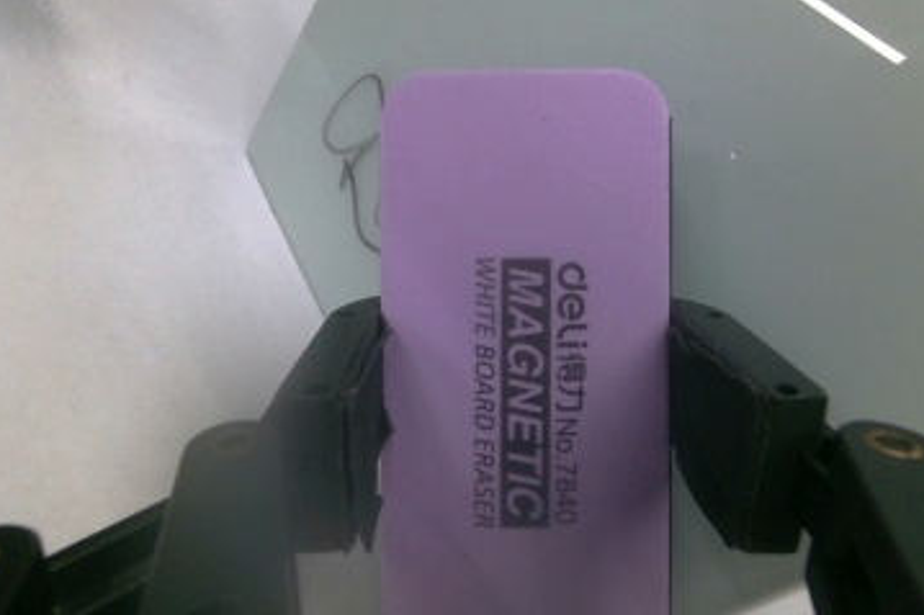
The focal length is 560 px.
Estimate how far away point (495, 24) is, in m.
0.143
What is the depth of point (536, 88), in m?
0.085
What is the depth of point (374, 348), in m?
0.080
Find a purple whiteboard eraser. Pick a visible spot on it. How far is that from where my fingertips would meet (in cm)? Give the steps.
Where the fingertips would meet: pixel (516, 338), depth ≈ 11.2 cm
Purple whiteboard eraser: pixel (523, 528), depth ≈ 8.0 cm
Ahead = object depth − fingertip depth = 8.0 − 11.2 = -3.2 cm
Right of the fingertips ≈ -0.2 cm
Down from the fingertips ≈ 2.5 cm
Total distance = √(ahead² + right² + down²) = √((-3.2)² + (-0.2)² + 2.5²) = 4.1 cm
